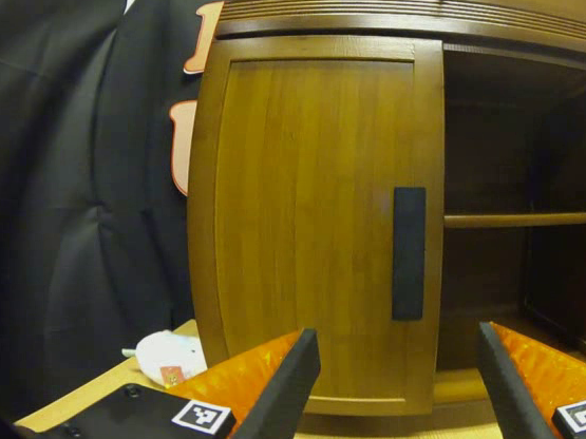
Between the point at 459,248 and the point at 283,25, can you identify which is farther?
the point at 459,248

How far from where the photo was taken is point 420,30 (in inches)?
12.20

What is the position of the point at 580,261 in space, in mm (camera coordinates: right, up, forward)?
(463, -99, 409)

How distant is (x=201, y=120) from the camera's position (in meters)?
0.359

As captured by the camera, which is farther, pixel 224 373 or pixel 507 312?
pixel 507 312

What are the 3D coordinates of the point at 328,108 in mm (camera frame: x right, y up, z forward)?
(34, 132, 338)

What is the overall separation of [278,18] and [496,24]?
27.2 cm

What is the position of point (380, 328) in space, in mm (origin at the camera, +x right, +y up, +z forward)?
(89, -140, 351)

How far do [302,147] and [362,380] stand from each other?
0.318 m

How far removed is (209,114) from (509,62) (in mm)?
377

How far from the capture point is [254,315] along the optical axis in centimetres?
37.9

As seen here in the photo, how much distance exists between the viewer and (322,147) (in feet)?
1.123

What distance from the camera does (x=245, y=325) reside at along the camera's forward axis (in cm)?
38.3

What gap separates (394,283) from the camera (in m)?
0.306

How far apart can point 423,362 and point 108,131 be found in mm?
1015

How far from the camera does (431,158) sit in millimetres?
319

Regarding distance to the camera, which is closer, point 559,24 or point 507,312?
point 559,24

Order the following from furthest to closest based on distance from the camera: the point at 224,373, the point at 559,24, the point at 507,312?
the point at 507,312, the point at 559,24, the point at 224,373

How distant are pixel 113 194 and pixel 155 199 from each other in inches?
5.52

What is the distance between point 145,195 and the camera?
1.000 meters

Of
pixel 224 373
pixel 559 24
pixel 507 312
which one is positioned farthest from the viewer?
pixel 507 312

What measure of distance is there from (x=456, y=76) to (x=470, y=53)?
0.352ft

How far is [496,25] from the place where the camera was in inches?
11.25
